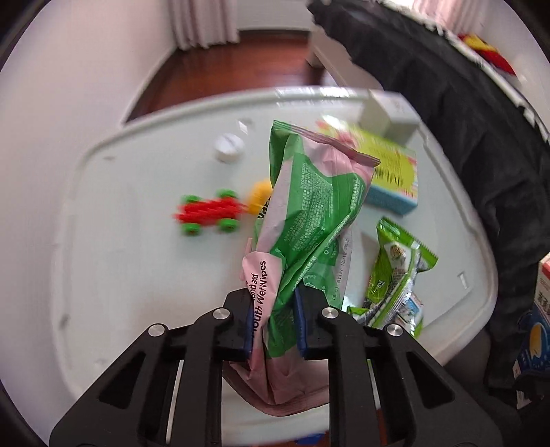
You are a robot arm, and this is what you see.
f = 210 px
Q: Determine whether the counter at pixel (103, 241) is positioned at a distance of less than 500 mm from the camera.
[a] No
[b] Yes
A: [b]
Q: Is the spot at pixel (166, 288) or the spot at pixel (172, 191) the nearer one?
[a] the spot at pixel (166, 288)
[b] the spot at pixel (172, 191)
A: [a]
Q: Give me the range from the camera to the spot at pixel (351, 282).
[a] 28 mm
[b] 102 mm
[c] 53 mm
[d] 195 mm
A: [d]
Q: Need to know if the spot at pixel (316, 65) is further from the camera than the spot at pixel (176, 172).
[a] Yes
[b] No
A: [a]
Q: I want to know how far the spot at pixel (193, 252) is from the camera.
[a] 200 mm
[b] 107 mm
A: [a]
